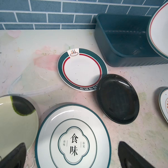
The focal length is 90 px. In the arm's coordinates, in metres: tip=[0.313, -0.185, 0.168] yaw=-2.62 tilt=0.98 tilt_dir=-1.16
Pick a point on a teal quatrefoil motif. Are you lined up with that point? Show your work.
Teal quatrefoil motif: pixel (74, 145)
Going straight down, the gripper lands at: (60, 147)
Gap right in the picture ≈ 0.035 m
Gap up in the picture ≈ 0.004 m
Picture right, in the arm's axes = (cos(yaw), sin(yaw)) = (cos(-2.62), sin(-2.62)) = (-0.867, -0.498)
Picture up, in the arm's axes = (-sin(yaw), cos(yaw)) = (0.498, -0.867)
Move = gap right * picture right + gap up * picture up = 0.035 * (-0.867, -0.498) + 0.004 * (0.498, -0.867) = (-0.028, -0.021) m
New position = tip + move = (0.313, -0.185) + (-0.028, -0.021) = (0.285, -0.206) m
Distance to move = sqrt((-0.028)^2 + (-0.021)^2) = 0.035 m
Lined up (within 0.02 m)? 0.035 >= 0.02, so no
